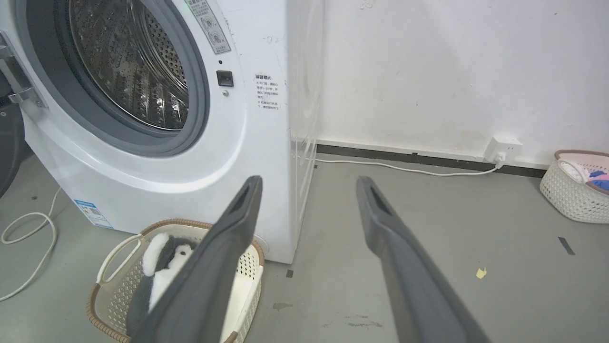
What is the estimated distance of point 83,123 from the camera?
1.461 ft

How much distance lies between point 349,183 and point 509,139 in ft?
1.943

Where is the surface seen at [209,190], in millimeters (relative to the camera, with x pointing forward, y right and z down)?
(464, -184, 44)

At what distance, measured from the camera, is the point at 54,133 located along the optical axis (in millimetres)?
465

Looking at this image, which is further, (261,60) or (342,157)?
(342,157)

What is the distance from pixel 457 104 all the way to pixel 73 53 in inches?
40.68

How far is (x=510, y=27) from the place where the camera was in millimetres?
633

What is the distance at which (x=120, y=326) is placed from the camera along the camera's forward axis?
433 millimetres

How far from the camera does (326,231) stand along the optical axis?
0.705 metres

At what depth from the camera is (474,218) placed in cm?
74.3

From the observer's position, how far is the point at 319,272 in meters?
0.605

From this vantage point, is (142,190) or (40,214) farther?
(40,214)

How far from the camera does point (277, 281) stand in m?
0.586

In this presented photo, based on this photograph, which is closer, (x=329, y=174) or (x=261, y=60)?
(x=261, y=60)

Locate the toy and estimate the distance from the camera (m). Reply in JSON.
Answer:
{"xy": [162, 257], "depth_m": 0.465}

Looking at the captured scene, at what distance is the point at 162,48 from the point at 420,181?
92.0 centimetres

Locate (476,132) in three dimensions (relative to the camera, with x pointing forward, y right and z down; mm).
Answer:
(828, 629, -129)

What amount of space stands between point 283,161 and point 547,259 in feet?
2.696
